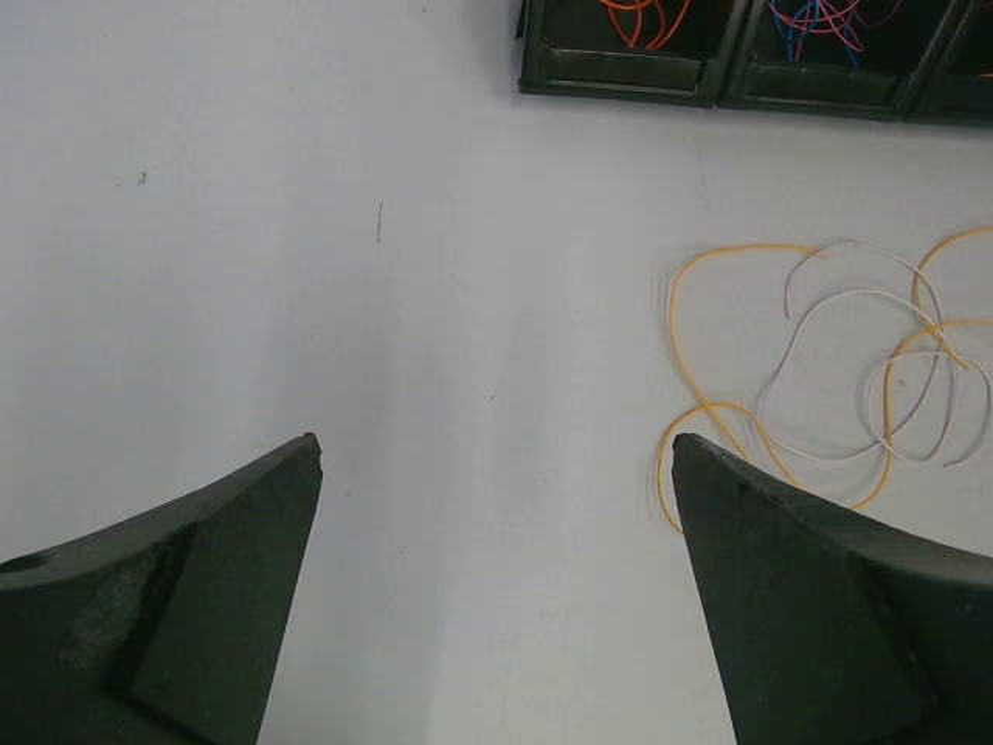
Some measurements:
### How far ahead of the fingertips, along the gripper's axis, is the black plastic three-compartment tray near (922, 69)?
Roughly 28.5cm ahead of the tips.

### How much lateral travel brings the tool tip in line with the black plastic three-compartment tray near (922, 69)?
Around 25.2cm to the right.

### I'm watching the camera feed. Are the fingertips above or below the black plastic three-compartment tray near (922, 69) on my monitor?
In the image, the fingertips are below the black plastic three-compartment tray near (922, 69).

